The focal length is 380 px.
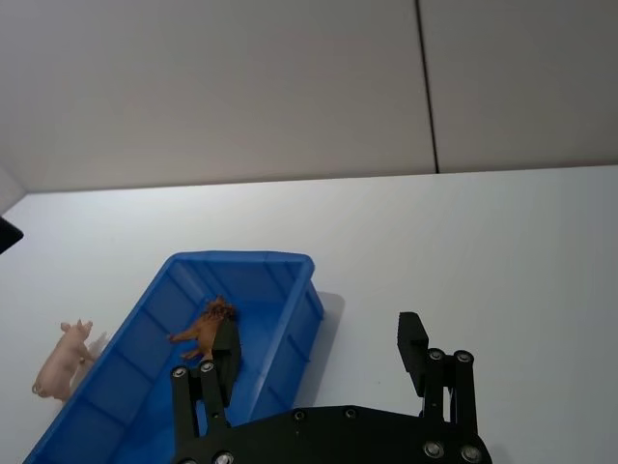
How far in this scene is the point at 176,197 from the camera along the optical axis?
2.161 feet

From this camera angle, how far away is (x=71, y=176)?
0.798m

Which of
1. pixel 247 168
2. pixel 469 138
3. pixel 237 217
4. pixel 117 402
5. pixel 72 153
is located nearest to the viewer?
pixel 117 402

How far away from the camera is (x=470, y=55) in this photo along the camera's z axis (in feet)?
1.338

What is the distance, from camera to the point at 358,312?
380 millimetres

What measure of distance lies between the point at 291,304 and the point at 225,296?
14.6cm

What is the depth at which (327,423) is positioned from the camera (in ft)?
0.362

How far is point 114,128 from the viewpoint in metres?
0.658

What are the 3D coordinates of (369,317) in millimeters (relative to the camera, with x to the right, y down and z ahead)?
(57, 84, 373)

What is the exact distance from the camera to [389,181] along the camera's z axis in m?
0.515

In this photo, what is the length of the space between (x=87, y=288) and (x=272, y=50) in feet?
1.393

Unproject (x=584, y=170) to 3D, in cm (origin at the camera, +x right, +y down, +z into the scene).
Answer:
(31.3, -7.0, 42.9)

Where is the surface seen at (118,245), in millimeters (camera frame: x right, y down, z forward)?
(-309, 21, 605)

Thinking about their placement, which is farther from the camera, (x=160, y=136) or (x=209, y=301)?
(x=160, y=136)

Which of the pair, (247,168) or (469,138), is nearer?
(469,138)

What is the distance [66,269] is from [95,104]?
276mm

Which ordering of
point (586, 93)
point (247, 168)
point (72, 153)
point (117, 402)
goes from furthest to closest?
point (72, 153) → point (247, 168) → point (586, 93) → point (117, 402)

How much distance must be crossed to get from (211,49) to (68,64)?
0.255 m

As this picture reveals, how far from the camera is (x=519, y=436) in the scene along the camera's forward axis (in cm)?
26.5

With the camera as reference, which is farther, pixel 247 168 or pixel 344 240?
pixel 247 168

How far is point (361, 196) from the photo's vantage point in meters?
0.509

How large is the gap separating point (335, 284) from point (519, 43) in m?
0.314

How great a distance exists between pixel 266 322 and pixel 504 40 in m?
0.383
